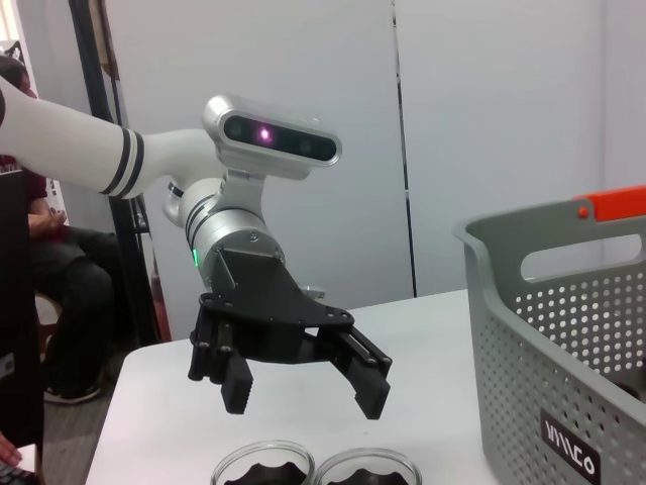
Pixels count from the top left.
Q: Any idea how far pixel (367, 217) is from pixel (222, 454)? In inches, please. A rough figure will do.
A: 20 in.
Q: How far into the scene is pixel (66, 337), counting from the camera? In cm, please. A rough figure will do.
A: 215 cm.
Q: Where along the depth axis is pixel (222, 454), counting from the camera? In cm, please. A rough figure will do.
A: 55 cm.
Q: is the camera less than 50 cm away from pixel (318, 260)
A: Nope.
